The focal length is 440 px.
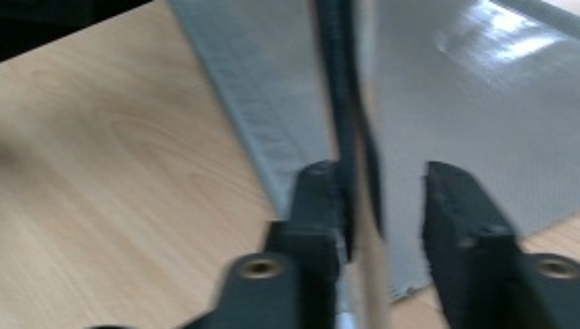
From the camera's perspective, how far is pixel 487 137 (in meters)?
0.238

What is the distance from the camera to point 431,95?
0.909 ft

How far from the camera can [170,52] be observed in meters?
0.382

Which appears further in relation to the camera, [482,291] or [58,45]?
[58,45]

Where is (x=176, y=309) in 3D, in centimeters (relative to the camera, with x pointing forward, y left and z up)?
(19.0, 4.7, -6.1)

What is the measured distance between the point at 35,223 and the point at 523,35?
0.339 meters

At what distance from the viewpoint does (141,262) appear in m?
0.213

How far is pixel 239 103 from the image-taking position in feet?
1.007

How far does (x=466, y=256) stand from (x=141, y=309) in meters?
0.161

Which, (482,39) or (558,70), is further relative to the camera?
(482,39)

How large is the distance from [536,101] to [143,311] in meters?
0.241

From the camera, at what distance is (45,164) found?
28.3 centimetres

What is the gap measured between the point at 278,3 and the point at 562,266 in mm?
404

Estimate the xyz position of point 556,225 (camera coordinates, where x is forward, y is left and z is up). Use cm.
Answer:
(18.4, -11.9, -2.7)

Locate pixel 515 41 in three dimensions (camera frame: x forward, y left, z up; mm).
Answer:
(311, -167, 91)

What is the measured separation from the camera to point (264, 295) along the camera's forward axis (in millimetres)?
64

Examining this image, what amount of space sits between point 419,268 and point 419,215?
0.030m

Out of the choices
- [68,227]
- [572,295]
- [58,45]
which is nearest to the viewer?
[572,295]

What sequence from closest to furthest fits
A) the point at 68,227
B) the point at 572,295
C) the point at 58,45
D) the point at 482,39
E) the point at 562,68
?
the point at 572,295, the point at 68,227, the point at 562,68, the point at 482,39, the point at 58,45

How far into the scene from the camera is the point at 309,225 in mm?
76

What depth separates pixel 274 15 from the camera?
16.15 inches

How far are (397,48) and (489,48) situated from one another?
0.067 metres

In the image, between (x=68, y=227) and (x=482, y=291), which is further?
(x=68, y=227)
